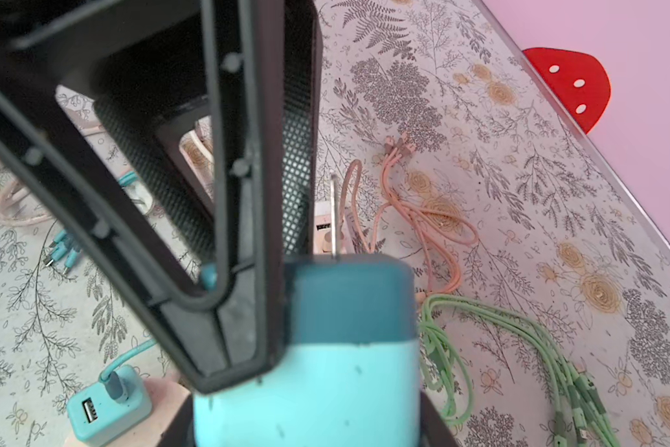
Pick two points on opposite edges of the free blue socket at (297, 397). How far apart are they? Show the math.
Real span ≈ 3.9 cm
Edges: (196, 396), (419, 400)
Span in the image = √((419 − 196)² + (400 − 396)²) = 223 px
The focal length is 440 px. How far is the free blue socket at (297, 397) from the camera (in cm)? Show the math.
Depth = focal length × real span / span in the image = 440 × 3.9 / 223 = 7.7 cm
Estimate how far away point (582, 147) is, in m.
0.557
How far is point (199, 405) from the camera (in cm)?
7.7
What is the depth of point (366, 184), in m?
0.471
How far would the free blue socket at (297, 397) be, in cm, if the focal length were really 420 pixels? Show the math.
Depth = focal length × real span / span in the image = 420 × 3.9 / 223 = 7.3 cm
